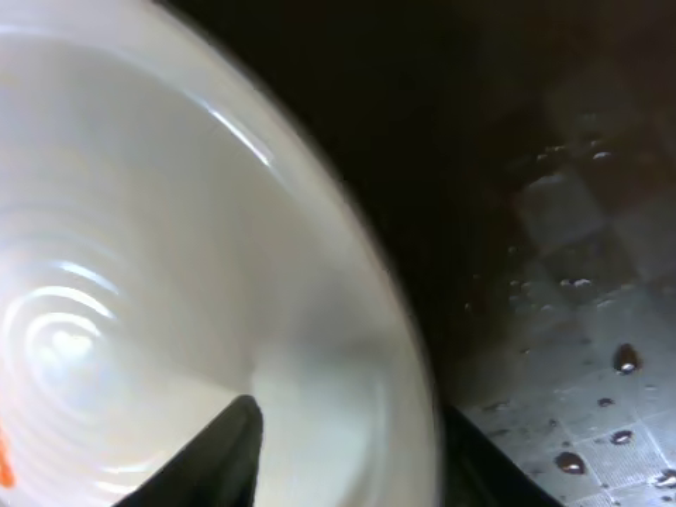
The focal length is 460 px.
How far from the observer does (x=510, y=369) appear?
0.310 feet

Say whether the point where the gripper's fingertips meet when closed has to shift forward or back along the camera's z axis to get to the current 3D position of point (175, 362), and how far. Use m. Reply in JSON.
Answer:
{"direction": "forward", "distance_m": 0.025}

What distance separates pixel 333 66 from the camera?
0.086m

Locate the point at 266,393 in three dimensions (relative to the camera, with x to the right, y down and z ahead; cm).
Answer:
(-1.8, 3.5, 11.3)

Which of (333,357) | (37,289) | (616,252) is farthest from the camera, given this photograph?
(37,289)

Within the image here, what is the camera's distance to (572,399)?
0.304ft

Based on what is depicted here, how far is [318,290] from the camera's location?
0.330 ft

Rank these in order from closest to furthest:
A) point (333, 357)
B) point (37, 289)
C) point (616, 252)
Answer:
point (616, 252) < point (333, 357) < point (37, 289)

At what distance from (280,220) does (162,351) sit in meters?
0.052

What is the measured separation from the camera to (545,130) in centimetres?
8.0

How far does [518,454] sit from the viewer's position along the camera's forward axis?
10.0 cm

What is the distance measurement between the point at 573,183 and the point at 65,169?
4.45 inches

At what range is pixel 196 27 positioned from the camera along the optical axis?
0.310 ft

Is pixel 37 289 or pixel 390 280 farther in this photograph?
pixel 37 289

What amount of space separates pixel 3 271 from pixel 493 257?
0.419 ft

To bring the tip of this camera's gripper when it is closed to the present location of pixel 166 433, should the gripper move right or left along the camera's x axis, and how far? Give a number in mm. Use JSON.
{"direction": "left", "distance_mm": 48}

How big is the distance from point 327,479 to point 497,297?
6.4cm

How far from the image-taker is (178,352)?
4.67 inches

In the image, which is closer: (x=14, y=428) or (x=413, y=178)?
(x=413, y=178)

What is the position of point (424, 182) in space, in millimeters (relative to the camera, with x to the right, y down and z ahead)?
(17, -14, 88)

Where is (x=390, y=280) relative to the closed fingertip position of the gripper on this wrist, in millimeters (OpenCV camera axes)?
(11, -29, 3)

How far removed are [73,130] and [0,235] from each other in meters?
0.040

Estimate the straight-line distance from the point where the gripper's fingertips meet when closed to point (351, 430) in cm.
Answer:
1.6

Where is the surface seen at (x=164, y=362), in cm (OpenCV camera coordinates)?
(-4.6, 2.9, 12.1)

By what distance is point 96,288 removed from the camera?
120mm

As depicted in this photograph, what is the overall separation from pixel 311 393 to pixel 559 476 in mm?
58

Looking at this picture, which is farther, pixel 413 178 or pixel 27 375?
pixel 27 375
